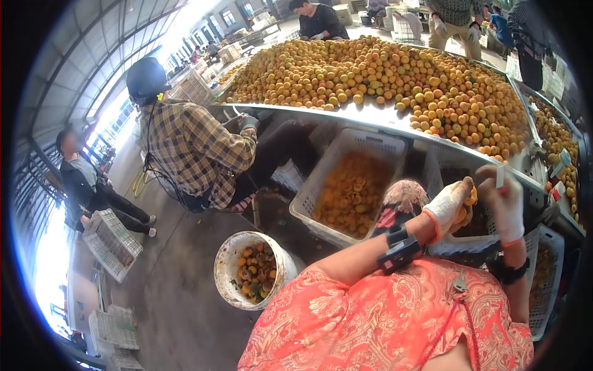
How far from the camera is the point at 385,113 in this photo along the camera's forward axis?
2.753 feet

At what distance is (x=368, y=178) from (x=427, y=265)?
0.76 m

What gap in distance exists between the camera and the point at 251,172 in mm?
753

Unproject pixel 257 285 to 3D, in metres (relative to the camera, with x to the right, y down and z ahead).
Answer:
(-0.191, 0.431, 0.695)

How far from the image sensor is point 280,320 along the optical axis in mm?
165

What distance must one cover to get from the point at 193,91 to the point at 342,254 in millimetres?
1709

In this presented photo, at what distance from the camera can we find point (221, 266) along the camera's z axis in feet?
2.28

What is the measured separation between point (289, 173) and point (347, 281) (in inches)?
30.62

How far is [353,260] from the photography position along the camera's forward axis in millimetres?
287

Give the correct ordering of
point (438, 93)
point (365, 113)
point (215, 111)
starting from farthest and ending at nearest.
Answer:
point (215, 111), point (365, 113), point (438, 93)

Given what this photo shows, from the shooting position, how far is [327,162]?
35.25 inches

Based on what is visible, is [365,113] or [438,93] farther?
[365,113]

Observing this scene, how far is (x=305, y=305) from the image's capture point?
0.19 meters

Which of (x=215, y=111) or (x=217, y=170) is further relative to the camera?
(x=215, y=111)

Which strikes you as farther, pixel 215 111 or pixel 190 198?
pixel 215 111

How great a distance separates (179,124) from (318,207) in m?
0.70

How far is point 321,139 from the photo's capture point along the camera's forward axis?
1.07 meters

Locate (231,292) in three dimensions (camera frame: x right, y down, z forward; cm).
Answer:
(-29.4, 45.4, 64.9)

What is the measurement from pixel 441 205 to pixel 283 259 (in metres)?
0.54

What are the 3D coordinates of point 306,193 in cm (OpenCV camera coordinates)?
(1.7, 4.9, 83.2)

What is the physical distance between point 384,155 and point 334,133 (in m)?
0.35

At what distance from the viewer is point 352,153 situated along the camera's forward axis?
3.391 feet

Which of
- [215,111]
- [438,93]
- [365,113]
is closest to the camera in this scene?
[438,93]
